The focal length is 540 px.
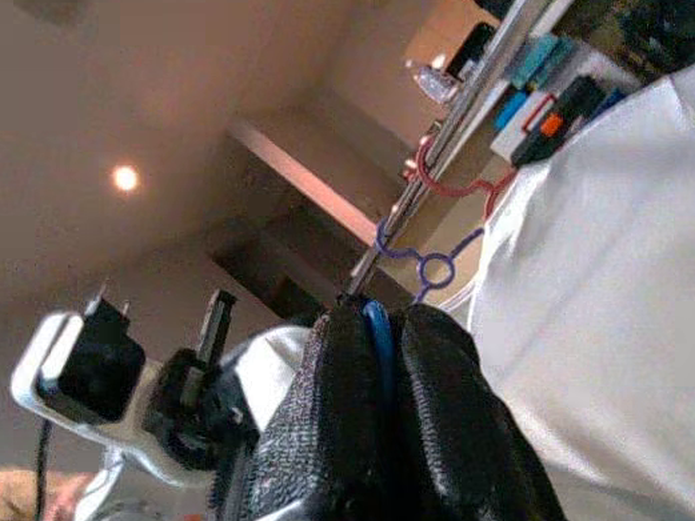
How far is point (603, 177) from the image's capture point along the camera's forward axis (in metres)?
0.49

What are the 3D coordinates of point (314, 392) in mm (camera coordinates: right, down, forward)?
(-4, 17, 67)

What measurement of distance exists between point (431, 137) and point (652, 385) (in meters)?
0.32

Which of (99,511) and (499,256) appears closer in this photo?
(99,511)

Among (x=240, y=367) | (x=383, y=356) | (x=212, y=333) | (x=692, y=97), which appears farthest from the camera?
(x=692, y=97)

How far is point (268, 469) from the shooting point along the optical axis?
6.3 centimetres

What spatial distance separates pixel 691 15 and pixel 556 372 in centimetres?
86.6

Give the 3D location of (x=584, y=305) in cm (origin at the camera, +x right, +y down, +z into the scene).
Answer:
(22.6, 4.3, 51.3)

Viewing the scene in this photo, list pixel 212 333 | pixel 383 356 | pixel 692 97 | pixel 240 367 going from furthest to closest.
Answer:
pixel 692 97 > pixel 212 333 > pixel 240 367 > pixel 383 356

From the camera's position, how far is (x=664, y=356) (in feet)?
1.63

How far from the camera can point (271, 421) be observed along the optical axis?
6.9 centimetres

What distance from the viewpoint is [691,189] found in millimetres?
475

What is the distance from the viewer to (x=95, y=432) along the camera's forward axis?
24.4cm

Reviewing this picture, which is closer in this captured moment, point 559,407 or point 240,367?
point 240,367

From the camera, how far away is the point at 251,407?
0.21m

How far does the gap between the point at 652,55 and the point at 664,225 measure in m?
0.82

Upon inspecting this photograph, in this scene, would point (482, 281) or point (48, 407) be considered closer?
point (48, 407)

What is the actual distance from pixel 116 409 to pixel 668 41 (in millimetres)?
1222

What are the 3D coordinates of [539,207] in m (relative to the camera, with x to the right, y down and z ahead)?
(0.182, -0.050, 0.512)

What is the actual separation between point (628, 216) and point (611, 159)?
55 millimetres

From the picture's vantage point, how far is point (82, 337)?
242 mm

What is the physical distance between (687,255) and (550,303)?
0.12 metres

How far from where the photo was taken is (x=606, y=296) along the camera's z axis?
50.6 centimetres
